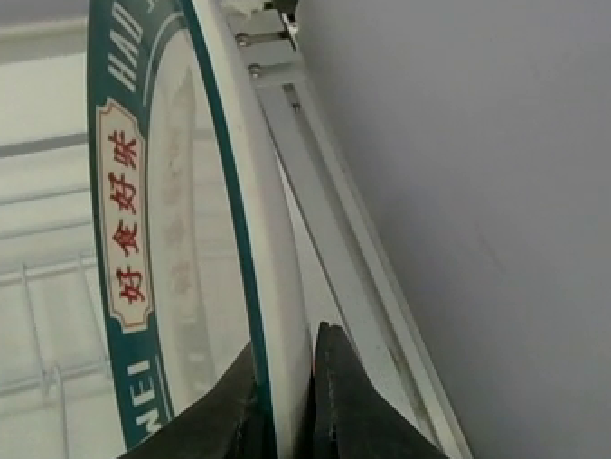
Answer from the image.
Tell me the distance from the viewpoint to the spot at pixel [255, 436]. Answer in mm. approx. 96 mm
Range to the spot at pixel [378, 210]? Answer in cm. approx. 50.1 cm
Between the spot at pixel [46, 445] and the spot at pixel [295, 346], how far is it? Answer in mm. approx. 318 mm
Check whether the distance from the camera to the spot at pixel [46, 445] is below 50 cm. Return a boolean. true
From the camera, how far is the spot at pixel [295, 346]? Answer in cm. approx. 10.5 cm
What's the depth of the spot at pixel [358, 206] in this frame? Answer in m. approx. 0.516 m
